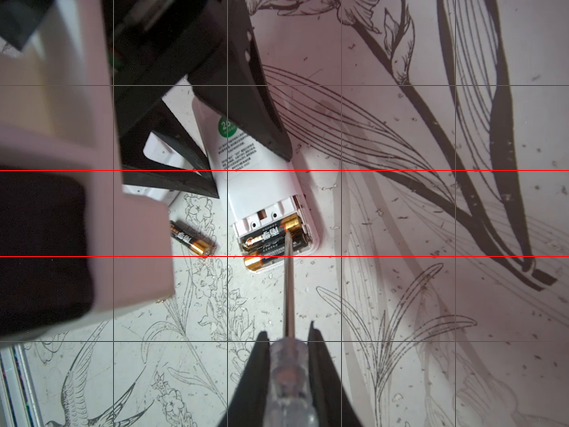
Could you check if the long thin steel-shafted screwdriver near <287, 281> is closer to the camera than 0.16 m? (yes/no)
Yes.
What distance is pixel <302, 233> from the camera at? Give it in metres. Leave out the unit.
0.147
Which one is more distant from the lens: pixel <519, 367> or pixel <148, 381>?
pixel <148, 381>
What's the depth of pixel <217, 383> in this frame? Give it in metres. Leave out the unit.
0.180
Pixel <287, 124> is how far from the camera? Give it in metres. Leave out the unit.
0.165
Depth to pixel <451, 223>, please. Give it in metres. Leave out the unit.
0.130
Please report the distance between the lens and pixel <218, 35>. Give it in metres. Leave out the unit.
0.080
